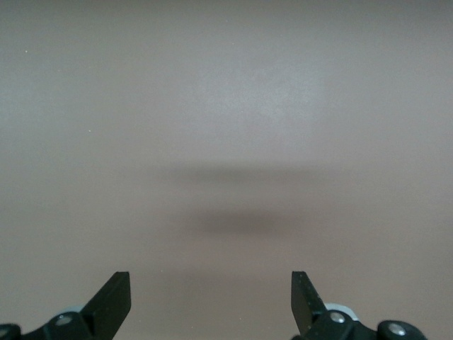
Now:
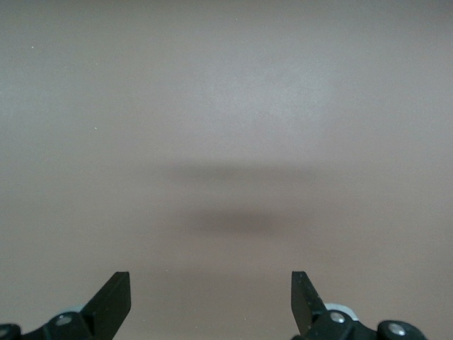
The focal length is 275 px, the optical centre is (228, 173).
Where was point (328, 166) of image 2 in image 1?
[320, 165]
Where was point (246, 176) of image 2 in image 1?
[239, 176]
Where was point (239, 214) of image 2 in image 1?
[232, 215]
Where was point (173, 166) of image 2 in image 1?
[166, 167]
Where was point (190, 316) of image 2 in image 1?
[186, 317]
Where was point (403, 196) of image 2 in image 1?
[395, 194]
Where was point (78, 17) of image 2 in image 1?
[71, 21]
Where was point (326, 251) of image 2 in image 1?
[320, 250]
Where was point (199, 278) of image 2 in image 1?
[194, 278]
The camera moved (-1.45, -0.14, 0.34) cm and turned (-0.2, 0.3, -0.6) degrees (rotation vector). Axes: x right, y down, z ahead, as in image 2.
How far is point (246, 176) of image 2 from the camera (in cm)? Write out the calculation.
In image 1: (239, 176)
Lens distortion: small
Without the rotation = (239, 176) rotated by (0.2, -0.3, 0.6) degrees = (238, 175)
Parallax in x = 238 - 246 = -8 px, too small to triangulate
Estimated depth ~ 46.3 cm
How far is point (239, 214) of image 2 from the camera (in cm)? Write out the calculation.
In image 1: (232, 215)
Lens distortion: small
Without the rotation = (232, 215) rotated by (0.2, -0.3, 0.6) degrees = (230, 214)
Parallax in x = 230 - 239 = -9 px, too small to triangulate
Estimated depth ~ 47.4 cm
